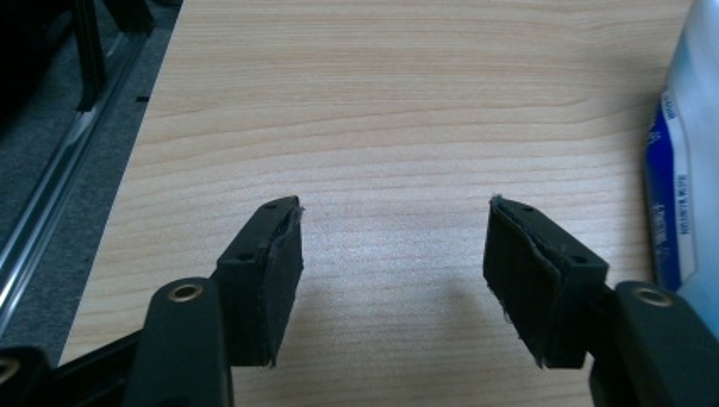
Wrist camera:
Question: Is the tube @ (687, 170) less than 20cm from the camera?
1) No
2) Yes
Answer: 2

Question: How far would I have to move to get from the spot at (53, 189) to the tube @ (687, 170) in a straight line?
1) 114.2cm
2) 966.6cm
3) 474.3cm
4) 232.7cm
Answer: 1

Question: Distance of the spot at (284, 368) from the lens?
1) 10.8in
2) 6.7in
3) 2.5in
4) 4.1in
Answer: 4

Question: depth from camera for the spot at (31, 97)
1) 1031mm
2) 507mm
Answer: 1

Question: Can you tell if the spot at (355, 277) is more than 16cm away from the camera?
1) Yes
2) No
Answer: 2

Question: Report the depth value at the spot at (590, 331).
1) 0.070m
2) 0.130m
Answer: 1

